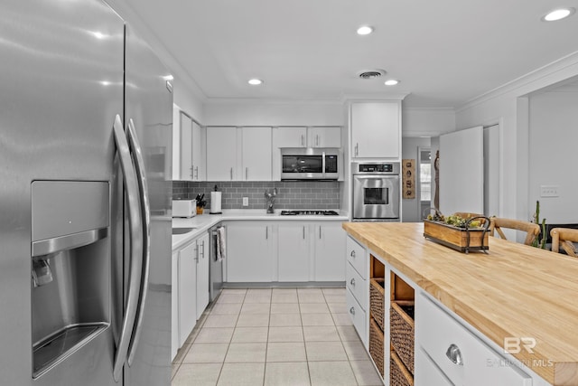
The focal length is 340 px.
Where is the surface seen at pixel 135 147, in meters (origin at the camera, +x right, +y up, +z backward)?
(-0.42, 0.12, -0.94)

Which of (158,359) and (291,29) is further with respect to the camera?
(291,29)

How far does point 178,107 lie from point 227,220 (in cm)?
150

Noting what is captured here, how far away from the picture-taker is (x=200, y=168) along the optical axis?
14.7ft

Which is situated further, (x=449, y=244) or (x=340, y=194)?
(x=340, y=194)

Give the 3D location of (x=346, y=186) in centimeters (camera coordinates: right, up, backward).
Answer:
(77, 8, -458)

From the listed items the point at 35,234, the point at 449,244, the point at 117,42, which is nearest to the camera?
the point at 35,234

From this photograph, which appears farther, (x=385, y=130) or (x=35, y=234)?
(x=385, y=130)

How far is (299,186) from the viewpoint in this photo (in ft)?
16.4

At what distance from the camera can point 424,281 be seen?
1.26 meters

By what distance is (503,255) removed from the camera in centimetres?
168

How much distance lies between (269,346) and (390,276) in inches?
53.7

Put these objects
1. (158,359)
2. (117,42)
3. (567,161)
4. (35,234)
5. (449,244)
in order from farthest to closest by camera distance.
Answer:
(567,161) → (449,244) → (158,359) → (117,42) → (35,234)

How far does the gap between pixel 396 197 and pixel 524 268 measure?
3.08m

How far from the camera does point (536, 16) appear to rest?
7.75 feet

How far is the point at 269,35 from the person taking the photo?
8.71 feet

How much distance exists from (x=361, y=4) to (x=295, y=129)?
2.53m

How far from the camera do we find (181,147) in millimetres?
3578

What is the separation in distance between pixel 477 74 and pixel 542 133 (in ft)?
4.07

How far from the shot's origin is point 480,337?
0.97m

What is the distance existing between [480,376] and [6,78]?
4.13ft

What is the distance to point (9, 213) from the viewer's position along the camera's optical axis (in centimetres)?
54

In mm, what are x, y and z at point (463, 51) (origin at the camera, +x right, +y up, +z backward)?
(1510, 1225, -2957)
